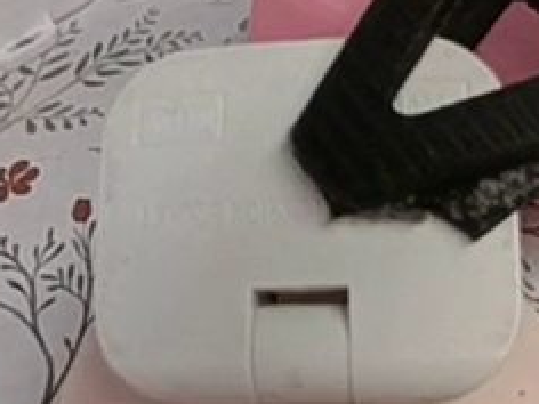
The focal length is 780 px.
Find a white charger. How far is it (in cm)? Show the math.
Location: (240, 300)
Opposite edges: (99, 222), (517, 222)
Apparent span = 517 − 99 = 418 px
Real span ≈ 6.0 cm
Depth = focal length × real span ÷ apparent span = 780 × 6.0 ÷ 418 = 11.2 cm
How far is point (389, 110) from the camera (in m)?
0.10
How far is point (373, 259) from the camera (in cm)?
10.8
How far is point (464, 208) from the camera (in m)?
0.11
